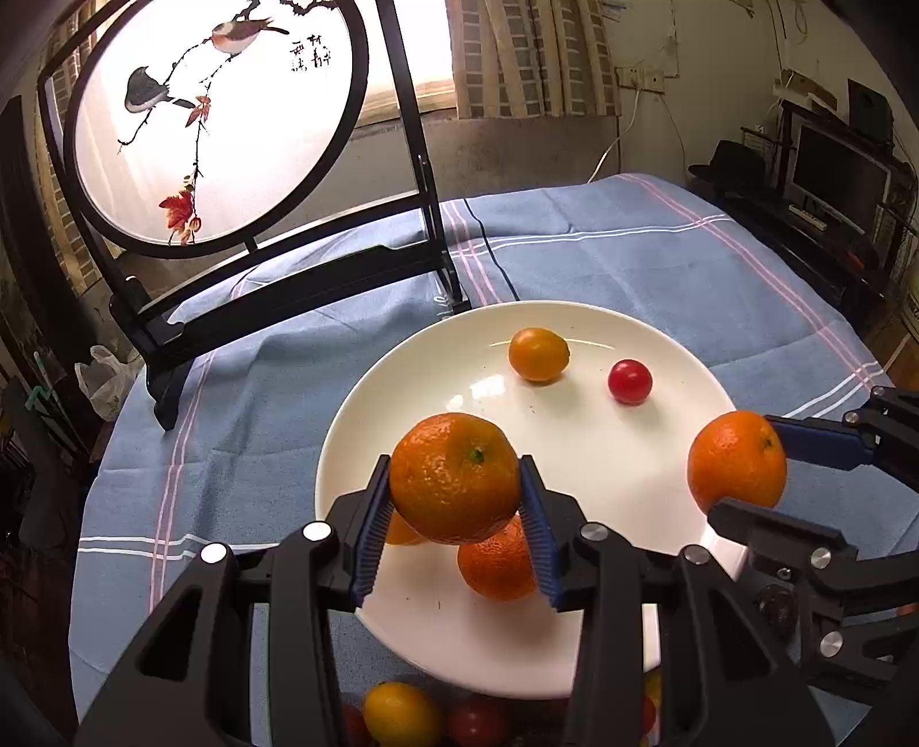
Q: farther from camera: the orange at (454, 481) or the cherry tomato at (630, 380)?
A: The cherry tomato.
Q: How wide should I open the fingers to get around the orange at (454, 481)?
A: 39 mm.
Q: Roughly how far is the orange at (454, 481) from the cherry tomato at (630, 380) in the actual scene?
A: 162 mm.
